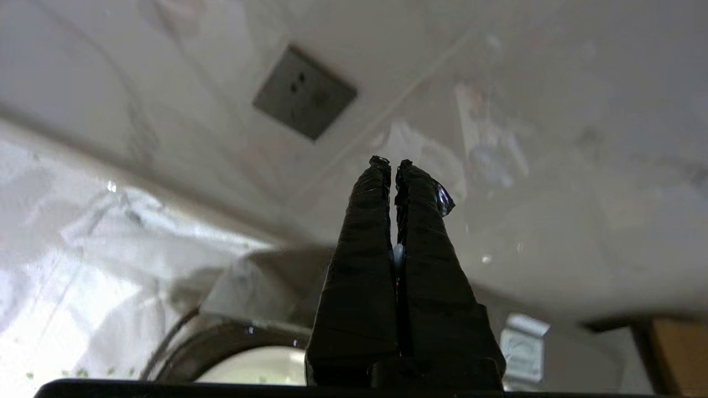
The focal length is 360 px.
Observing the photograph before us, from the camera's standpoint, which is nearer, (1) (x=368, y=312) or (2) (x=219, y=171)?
(1) (x=368, y=312)

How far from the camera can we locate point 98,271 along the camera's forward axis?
1.492 feet

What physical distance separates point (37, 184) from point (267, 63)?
357 millimetres

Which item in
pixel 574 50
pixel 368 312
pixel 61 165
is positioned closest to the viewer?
pixel 368 312

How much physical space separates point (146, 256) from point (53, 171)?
16.3cm

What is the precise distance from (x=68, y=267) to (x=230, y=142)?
0.830 ft

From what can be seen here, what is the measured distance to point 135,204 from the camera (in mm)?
506

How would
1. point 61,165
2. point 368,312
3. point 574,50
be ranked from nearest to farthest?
point 368,312 → point 574,50 → point 61,165

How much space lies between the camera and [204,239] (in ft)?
1.78

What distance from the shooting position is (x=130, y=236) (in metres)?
0.49

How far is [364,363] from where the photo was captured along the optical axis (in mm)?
70

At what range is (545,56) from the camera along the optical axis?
33.8cm

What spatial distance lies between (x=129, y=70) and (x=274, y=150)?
0.17m

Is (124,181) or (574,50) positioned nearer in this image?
(574,50)

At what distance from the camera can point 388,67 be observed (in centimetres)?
36.7

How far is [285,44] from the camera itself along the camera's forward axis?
0.35 m

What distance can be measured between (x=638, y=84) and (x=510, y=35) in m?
0.14

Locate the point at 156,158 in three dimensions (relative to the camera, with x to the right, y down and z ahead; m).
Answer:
(-0.266, -0.061, 0.473)

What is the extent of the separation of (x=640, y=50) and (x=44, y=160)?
68.1cm

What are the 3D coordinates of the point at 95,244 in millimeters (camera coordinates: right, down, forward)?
(-343, 52, 465)

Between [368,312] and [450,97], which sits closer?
[368,312]

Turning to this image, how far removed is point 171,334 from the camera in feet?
1.50

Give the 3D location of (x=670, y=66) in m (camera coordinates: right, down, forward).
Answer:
(0.283, -0.125, 0.325)
